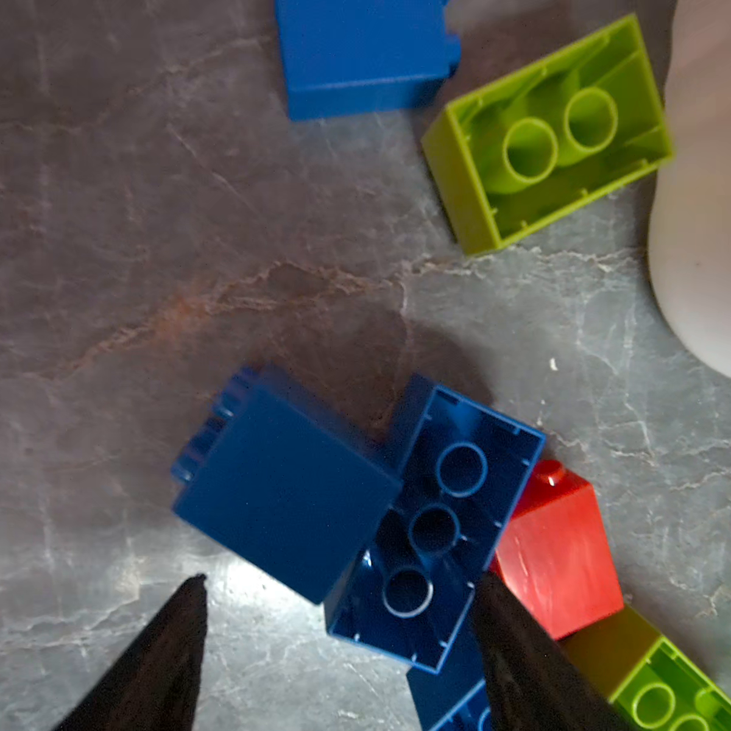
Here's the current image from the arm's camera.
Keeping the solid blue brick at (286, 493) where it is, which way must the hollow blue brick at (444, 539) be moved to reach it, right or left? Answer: left
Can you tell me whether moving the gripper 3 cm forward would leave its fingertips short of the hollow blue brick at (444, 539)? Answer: nope
